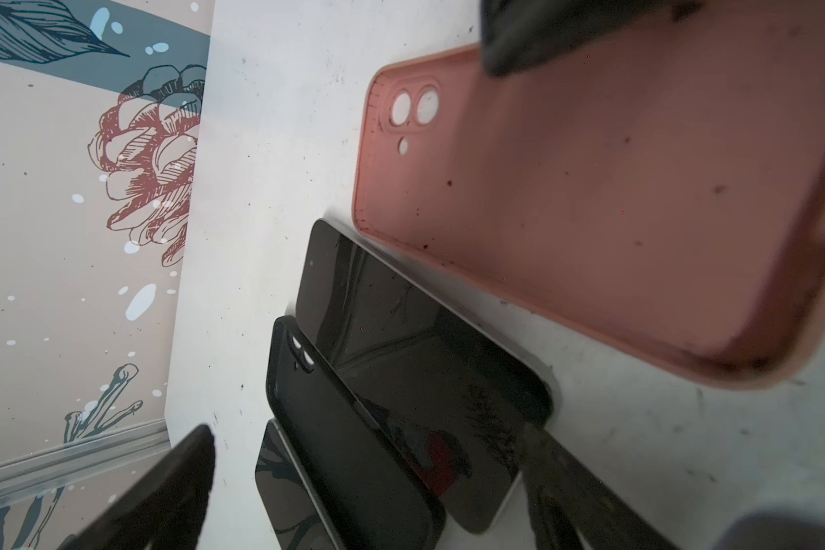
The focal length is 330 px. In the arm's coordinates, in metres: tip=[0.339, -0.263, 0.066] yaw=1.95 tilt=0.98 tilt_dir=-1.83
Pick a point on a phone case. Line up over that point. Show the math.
Phone case: at (615, 184)
Going straight down, the gripper lands at: (463, 396)
Error right in the picture ≈ 0.050 m
Error up in the picture ≈ 0.067 m
Picture right, in the arm's axes = (cos(yaw), sin(yaw)) = (cos(1.95), sin(1.95)) = (-0.370, 0.929)
Picture up, in the arm's axes = (-sin(yaw), cos(yaw)) = (-0.929, -0.370)
Move = error right · picture right + error up · picture up = 0.050 · (-0.370, 0.929) + 0.067 · (-0.929, -0.370) = (-0.081, 0.022) m
Target = tip + move = (0.339, -0.263) + (-0.081, 0.022) = (0.258, -0.241) m
Length of the move = √((-0.081)² + 0.022²) = 0.084 m
Lined up before the move (within 0.02 m)? 0.084 ≥ 0.02, so no
